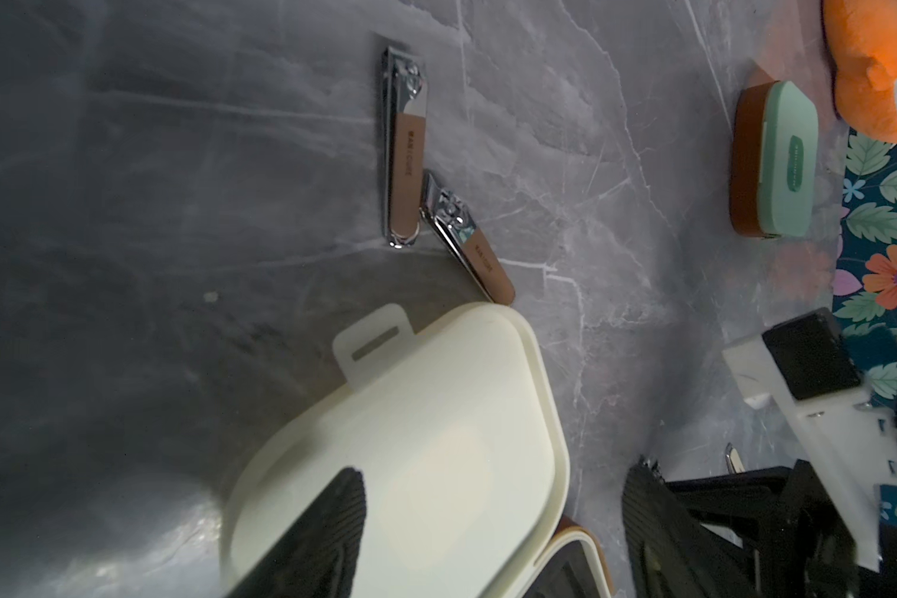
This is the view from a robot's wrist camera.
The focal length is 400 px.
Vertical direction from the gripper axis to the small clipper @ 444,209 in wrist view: up
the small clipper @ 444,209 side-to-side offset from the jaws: 20 mm left
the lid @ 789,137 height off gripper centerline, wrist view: 31 mm up
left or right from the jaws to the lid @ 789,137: right
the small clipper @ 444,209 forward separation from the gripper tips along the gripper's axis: 66 mm
